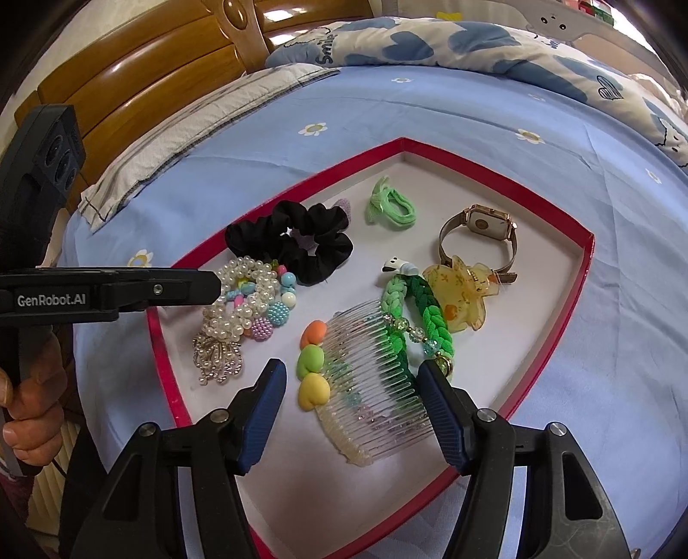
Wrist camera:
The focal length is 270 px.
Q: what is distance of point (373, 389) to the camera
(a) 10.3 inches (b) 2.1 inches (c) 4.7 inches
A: c
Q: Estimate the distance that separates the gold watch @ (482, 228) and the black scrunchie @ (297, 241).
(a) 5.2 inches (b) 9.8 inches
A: a
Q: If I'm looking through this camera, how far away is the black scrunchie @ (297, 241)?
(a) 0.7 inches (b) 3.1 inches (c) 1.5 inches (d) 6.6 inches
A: d
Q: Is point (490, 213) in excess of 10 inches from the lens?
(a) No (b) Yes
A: a
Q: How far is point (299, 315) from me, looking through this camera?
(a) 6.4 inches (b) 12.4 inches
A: a
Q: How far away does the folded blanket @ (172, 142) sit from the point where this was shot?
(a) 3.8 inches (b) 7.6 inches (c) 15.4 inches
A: c
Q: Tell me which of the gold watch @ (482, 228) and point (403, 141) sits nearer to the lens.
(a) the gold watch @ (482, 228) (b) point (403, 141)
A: a
